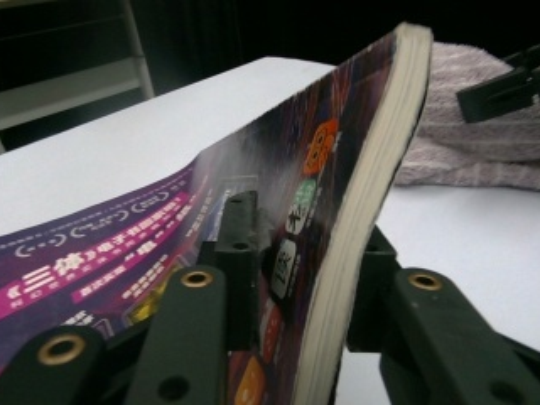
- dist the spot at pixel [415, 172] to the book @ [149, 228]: 19.9 centimetres
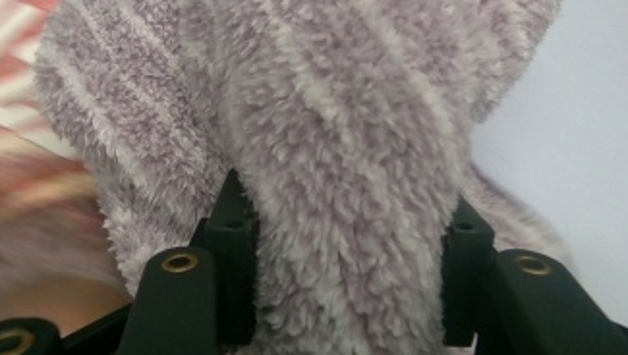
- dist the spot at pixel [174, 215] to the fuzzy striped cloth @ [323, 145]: 3.8 centimetres
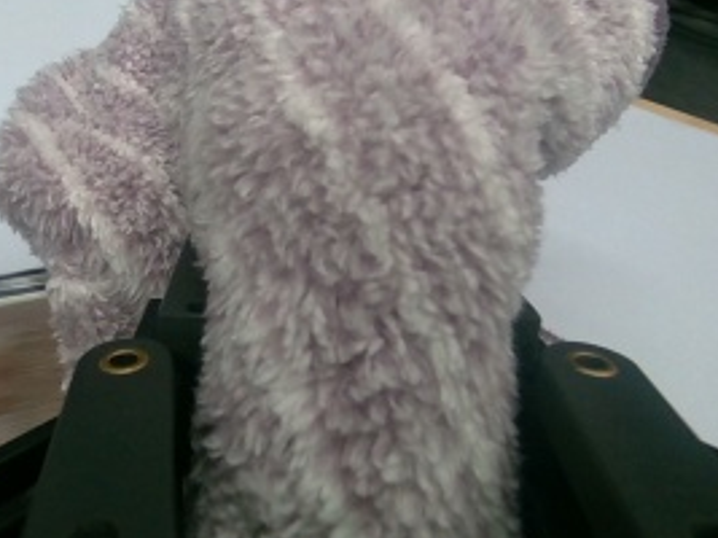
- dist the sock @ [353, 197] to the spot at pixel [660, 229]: 24.1 centimetres
